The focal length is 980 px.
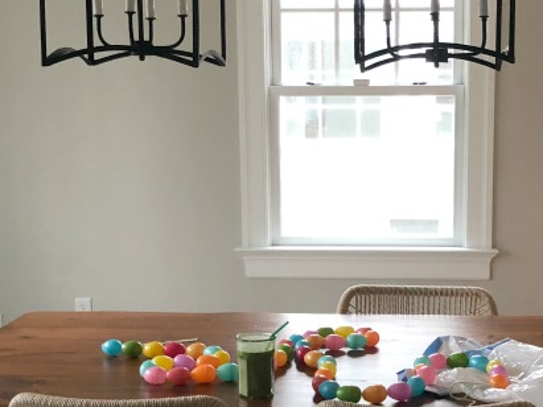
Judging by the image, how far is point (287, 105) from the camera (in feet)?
13.8

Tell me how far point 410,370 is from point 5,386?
2.90 feet

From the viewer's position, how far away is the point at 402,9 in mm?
4011

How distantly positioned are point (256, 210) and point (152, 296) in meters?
0.60

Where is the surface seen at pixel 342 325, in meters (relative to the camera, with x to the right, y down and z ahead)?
(0.19, 0.33, 2.61)

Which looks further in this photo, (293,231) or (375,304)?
(293,231)

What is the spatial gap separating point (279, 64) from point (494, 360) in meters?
2.21

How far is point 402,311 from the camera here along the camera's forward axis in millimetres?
2968

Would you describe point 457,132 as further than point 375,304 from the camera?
Yes

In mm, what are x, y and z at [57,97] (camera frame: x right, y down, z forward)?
(-896, -444, 4246)

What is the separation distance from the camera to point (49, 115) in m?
4.26

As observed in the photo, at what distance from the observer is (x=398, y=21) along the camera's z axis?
410 centimetres

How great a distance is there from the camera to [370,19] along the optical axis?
401cm

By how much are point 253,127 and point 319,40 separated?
18.0 inches

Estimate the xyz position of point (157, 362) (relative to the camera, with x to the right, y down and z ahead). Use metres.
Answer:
(-0.25, 0.36, 2.20)

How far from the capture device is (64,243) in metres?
4.32

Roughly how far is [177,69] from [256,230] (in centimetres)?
75

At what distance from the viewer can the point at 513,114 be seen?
3995 mm

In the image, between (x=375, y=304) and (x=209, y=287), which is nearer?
(x=375, y=304)

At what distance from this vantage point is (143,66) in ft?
13.7

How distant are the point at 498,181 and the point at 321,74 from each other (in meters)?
0.87
